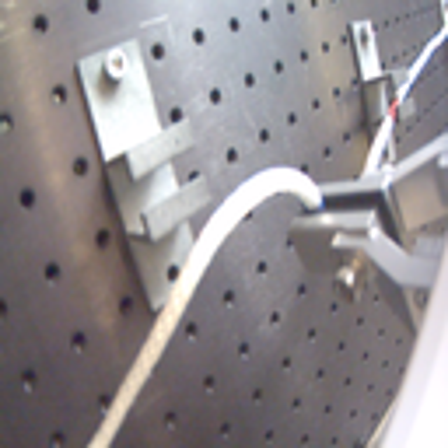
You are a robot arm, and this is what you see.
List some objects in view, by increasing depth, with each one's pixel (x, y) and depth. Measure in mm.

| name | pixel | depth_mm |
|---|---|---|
| silver metal bracket | [134, 148] | 126 |
| metal bolt | [117, 64] | 145 |
| silver metal bracket | [376, 82] | 251 |

